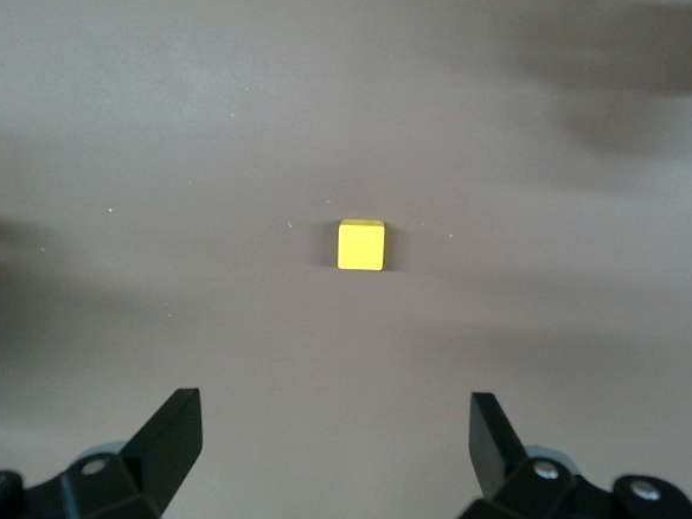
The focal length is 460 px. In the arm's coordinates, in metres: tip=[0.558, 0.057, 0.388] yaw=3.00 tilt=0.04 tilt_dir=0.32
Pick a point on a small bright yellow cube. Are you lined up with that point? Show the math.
Small bright yellow cube: pixel (360, 237)
Going straight down, the gripper lands at: (369, 249)
Offset right in the image ~ -0.009 m
Offset up in the image ~ 0.013 m
Image right, in the arm's axes = (cos(yaw), sin(yaw)) = (cos(3.00), sin(3.00)) = (-0.990, 0.141)
Image up, in the arm's axes = (-sin(yaw), cos(yaw)) = (-0.141, -0.990)
Move = offset right * image right + offset up * image up = -0.009 * (-0.990, 0.141) + 0.013 * (-0.141, -0.990) = (0.007, -0.014) m
New position = tip + move = (0.558, 0.057) + (0.007, -0.014) = (0.565, 0.043) m
Distance to move = sqrt(0.007**2 + (-0.014)**2) = 0.016 m
Lined up (within 0.02 m)? 0.016 < 0.02, so yes
